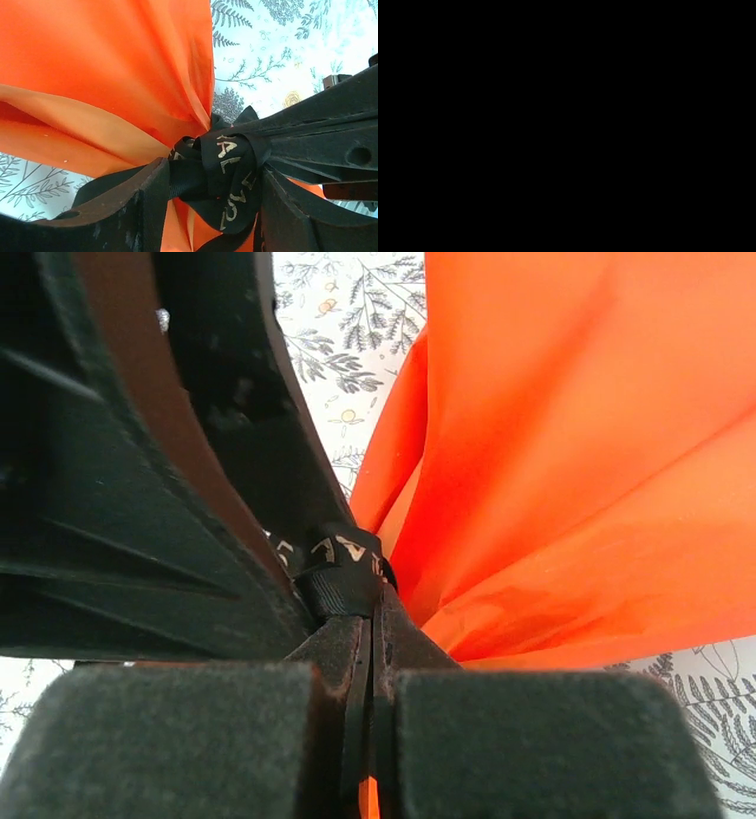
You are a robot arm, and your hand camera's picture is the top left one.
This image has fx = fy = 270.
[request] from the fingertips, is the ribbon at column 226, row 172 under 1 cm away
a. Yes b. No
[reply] b
